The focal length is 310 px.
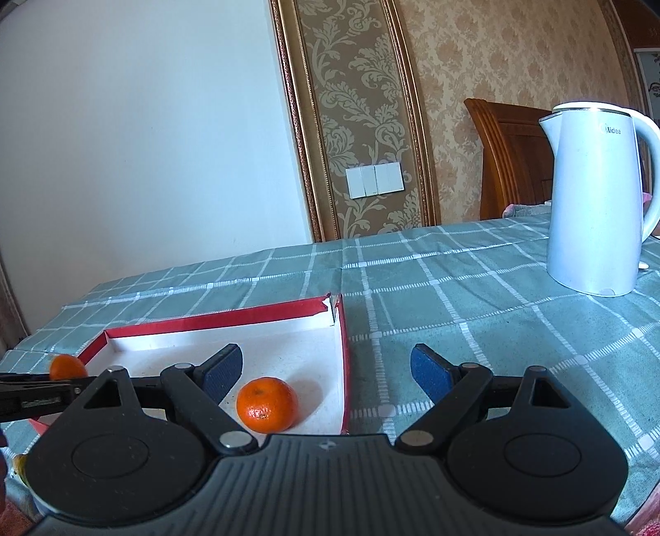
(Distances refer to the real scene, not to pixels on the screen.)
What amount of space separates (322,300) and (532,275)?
29.0 centimetres

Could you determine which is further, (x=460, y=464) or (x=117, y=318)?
(x=117, y=318)

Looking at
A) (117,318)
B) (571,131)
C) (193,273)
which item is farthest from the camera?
(193,273)

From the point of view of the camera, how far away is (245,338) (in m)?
0.333

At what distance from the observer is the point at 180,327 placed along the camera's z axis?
1.103 feet

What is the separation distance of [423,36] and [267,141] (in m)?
0.685

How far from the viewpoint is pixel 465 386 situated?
77 mm

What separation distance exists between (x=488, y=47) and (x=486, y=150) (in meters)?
0.507

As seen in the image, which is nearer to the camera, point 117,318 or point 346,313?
point 346,313

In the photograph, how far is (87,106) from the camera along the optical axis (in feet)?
2.212

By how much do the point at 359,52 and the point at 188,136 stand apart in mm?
577

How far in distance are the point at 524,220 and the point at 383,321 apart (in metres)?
0.508

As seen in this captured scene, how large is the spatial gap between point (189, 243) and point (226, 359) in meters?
0.885

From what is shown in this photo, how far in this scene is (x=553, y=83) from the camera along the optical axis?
98.0 centimetres

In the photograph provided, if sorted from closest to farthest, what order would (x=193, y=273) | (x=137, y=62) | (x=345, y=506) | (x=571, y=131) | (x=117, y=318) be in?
1. (x=345, y=506)
2. (x=571, y=131)
3. (x=117, y=318)
4. (x=193, y=273)
5. (x=137, y=62)

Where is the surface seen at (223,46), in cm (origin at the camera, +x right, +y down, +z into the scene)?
(-32.3, -71.4, 72.9)

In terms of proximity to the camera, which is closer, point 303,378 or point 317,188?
point 303,378

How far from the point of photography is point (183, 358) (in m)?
0.312

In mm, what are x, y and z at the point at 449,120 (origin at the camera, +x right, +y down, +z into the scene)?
(432, -546, 931)

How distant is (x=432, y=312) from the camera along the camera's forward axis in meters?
0.328

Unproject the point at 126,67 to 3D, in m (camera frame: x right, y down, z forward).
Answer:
(-0.653, -0.674, 0.671)

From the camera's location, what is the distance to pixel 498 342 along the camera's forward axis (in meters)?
0.252

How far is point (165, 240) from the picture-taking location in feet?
2.877
